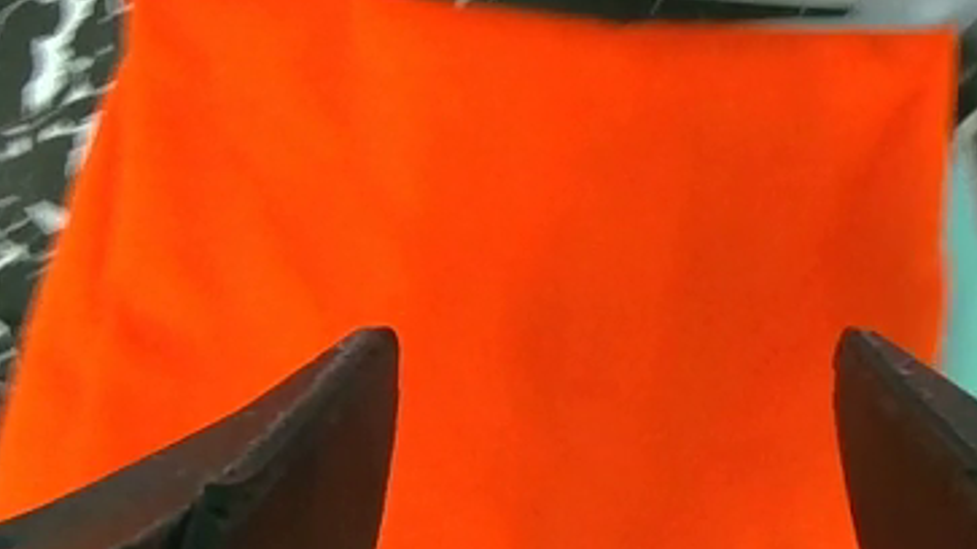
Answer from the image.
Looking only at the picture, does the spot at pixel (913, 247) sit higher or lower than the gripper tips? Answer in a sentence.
The spot at pixel (913, 247) is higher in the picture.
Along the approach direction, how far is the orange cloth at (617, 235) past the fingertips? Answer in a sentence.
Only counting the approach direction, the orange cloth at (617, 235) is forward of the fingertip plane by 0.094 meters.
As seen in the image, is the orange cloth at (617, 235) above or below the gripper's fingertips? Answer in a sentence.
The orange cloth at (617, 235) appears above the gripper's fingertips in the image.
